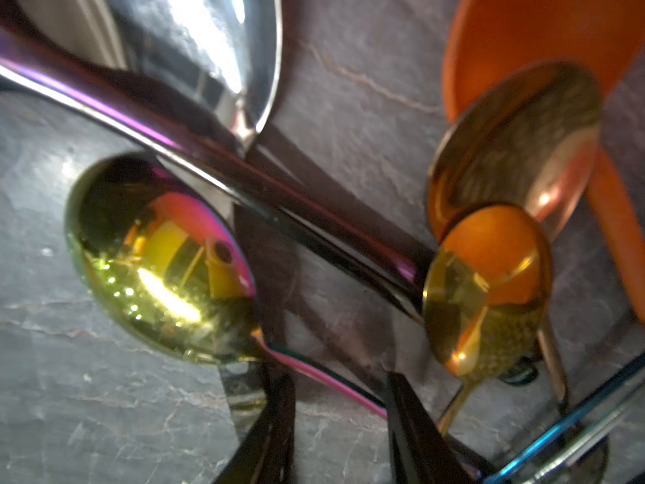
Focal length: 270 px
(1) If a scanner bar swept this photo starting at its right side, which would it pass over sooner, the silver spoon @ (208, 55) or the copper spoon @ (522, 146)?
Solution: the copper spoon
(2) From the camera's view, is the claim 'the orange plastic spoon @ (544, 41) is not right of the silver spoon @ (208, 55)' mistaken?
Solution: yes
(3) Scanning the photo from top to bottom, which of the copper spoon @ (522, 146) or the silver spoon @ (208, 55) would you reach first?
Solution: the silver spoon
